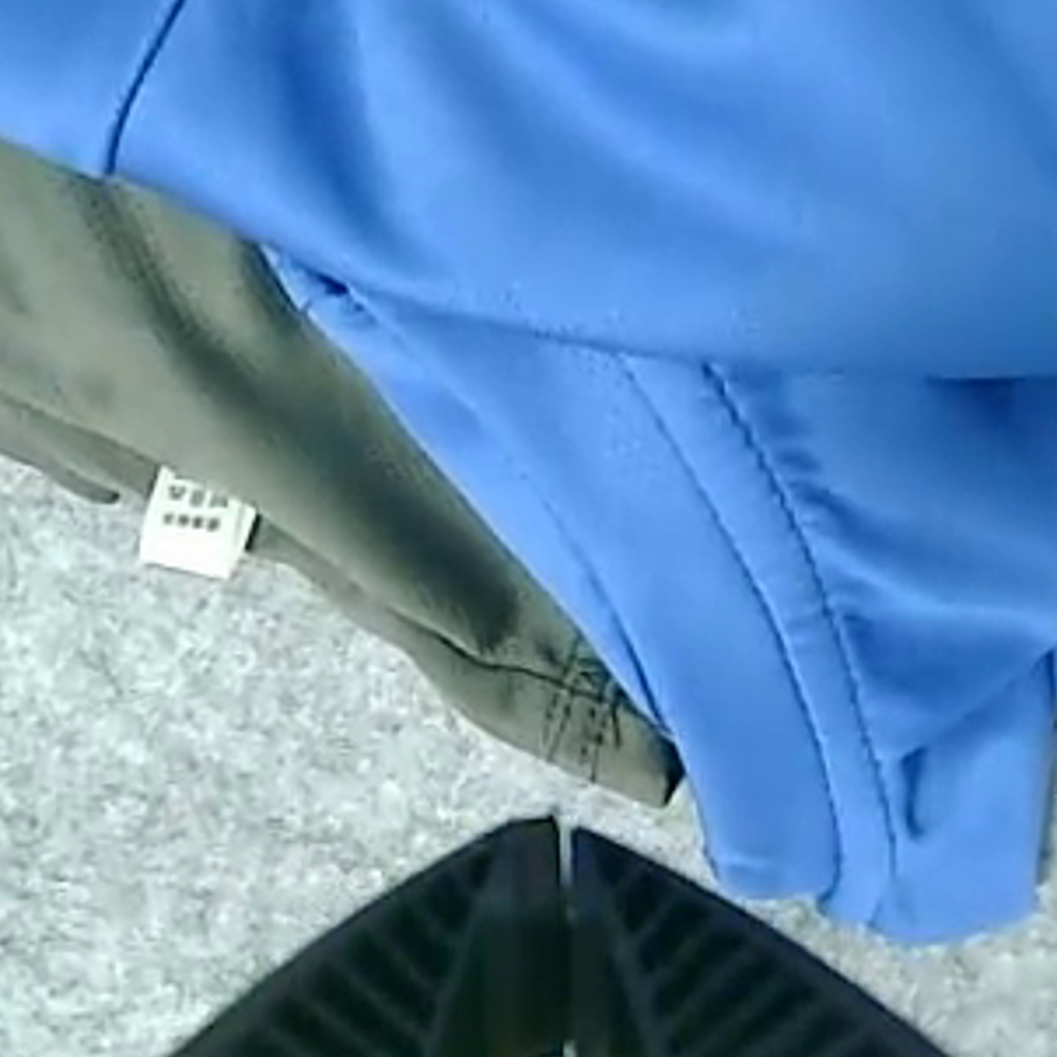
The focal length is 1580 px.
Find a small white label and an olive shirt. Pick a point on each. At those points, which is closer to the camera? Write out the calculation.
Small white label: at (194, 519), depth ≈ 22.4 cm
Olive shirt: at (68, 330), depth ≈ 20.1 cm
Depths: 20.1 < 22.4
Closer to the camera: olive shirt
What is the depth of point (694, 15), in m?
0.145
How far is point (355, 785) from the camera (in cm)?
25.0
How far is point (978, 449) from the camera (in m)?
0.180
